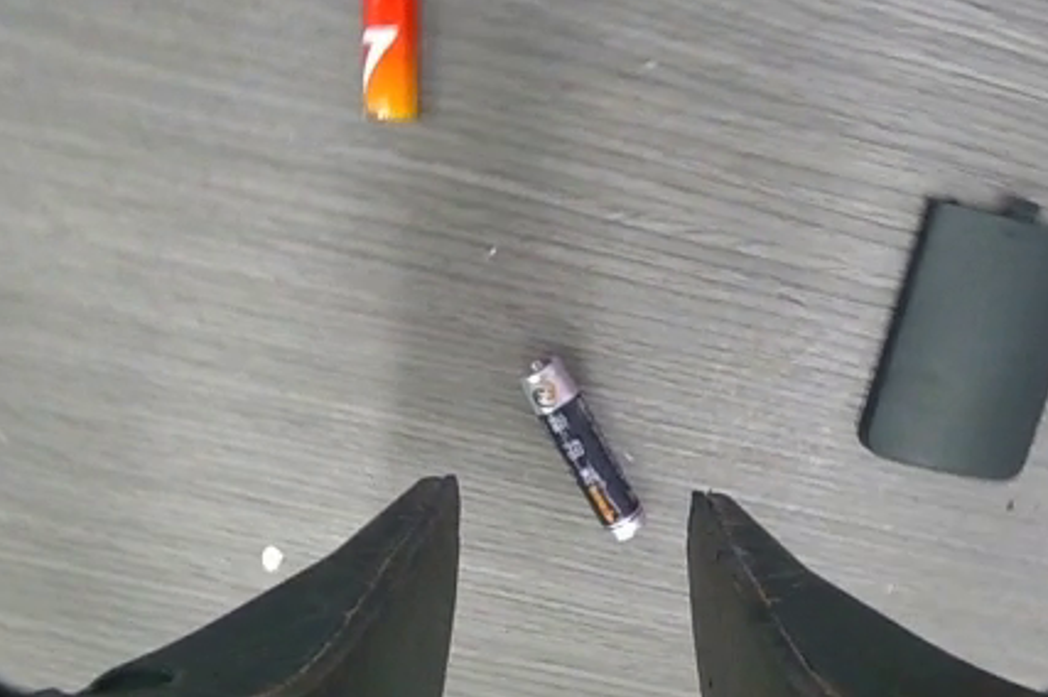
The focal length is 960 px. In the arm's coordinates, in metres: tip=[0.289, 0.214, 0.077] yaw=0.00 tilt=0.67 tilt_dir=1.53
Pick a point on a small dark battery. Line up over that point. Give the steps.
Small dark battery: at (553, 393)
Where the gripper would land: (565, 423)
Error right in the image: about -0.003 m
Error up in the image: about 0.006 m
Image right, in the arm's axes = (cos(yaw), sin(yaw)) = (cos(0.00), sin(0.00)) = (1.000, 0.000)
Image up, in the arm's axes = (-sin(yaw), cos(yaw)) = (0.000, 1.000)
Move = error right * image right + error up * image up = -0.003 * (1.000, 0.000) + 0.006 * (0.000, 1.000) = (-0.003, 0.006) m
New position = tip + move = (0.289, 0.214) + (-0.003, 0.006) = (0.286, 0.220) m
Length of the move = sqrt((-0.003)^2 + 0.006^2) = 0.007 m
Lined up already (within 0.02 m)? 0.007 < 0.02, so yes
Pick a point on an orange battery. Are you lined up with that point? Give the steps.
Orange battery: at (391, 25)
Where the gripper would land: (565, 423)
Error right in the image: about -0.033 m
Error up in the image: about 0.077 m
Image right, in the arm's axes = (cos(yaw), sin(yaw)) = (cos(0.00), sin(0.00)) = (1.000, 0.000)
Image up, in the arm's axes = (-sin(yaw), cos(yaw)) = (0.000, 1.000)
Move = error right * image right + error up * image up = -0.033 * (1.000, 0.000) + 0.077 * (0.000, 1.000) = (-0.033, 0.077) m
New position = tip + move = (0.289, 0.214) + (-0.033, 0.077) = (0.256, 0.291) m
Length of the move = sqrt((-0.033)^2 + 0.077^2) = 0.084 m
Lined up (within 0.02 m)? 0.084 >= 0.02, so no
